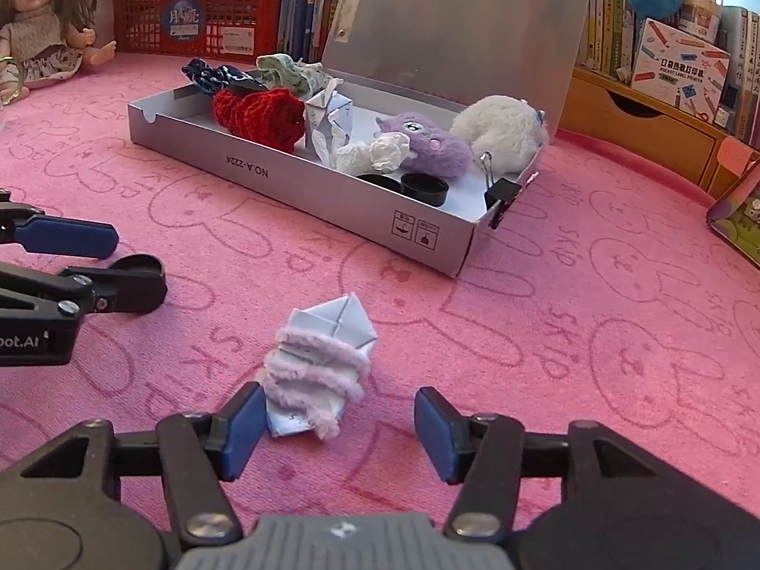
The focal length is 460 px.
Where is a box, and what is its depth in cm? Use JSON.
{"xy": [680, 70], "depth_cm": 38.1}
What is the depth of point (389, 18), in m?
0.505
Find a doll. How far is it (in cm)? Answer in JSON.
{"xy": [38, 4], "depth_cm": 46.0}
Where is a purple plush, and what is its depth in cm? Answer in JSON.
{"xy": [439, 153], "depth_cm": 31.3}
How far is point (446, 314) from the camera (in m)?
0.220
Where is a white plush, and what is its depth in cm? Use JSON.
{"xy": [501, 125], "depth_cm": 33.8}
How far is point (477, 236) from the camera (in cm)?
22.8
